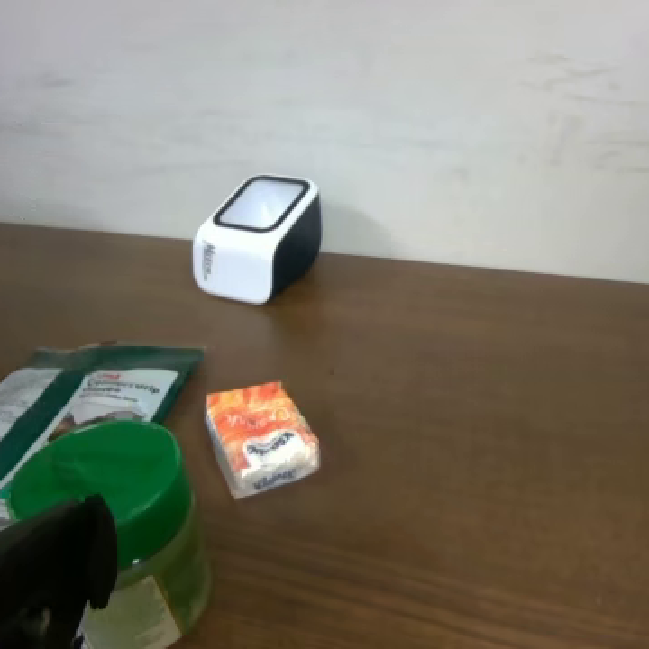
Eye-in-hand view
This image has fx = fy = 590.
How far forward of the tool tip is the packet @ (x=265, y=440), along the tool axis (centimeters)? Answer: 21 centimeters
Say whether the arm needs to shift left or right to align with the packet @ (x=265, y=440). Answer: left
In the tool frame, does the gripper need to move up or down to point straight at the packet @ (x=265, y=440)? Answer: down
